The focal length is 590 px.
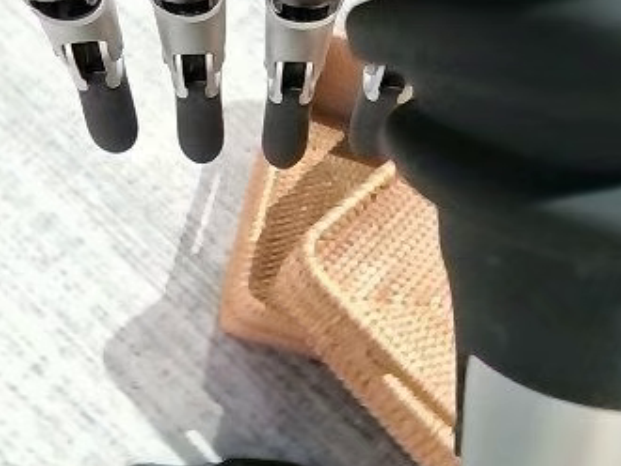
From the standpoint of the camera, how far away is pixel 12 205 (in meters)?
0.528

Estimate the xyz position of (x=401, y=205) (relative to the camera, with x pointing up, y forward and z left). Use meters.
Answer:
(0.022, 0.504, -0.073)

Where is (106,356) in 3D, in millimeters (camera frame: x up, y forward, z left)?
(-112, 507, 185)

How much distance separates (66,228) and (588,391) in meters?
0.538

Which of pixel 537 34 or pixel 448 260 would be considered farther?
pixel 448 260

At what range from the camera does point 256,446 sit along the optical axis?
518 mm

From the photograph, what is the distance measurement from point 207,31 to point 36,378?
436mm

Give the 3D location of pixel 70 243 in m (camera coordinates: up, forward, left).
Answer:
(-0.009, 0.531, 0.227)

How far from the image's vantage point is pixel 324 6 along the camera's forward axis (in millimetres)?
143

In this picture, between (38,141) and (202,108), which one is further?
(38,141)

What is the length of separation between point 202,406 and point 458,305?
0.482m

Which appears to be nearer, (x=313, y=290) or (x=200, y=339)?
(x=313, y=290)

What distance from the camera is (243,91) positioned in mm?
633

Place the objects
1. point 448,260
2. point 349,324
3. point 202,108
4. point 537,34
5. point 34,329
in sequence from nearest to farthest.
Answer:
point 537,34 < point 448,260 < point 202,108 < point 349,324 < point 34,329

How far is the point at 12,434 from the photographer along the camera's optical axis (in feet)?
1.524

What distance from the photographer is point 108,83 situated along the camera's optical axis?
0.489ft

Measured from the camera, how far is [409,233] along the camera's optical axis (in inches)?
19.54

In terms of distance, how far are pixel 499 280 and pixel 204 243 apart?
51.8 cm

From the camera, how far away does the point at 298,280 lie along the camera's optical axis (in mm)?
375

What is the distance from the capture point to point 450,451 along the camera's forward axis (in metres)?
0.377

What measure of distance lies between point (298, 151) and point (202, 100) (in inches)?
1.35

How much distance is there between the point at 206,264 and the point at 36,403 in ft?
0.652

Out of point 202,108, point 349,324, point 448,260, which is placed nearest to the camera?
point 448,260
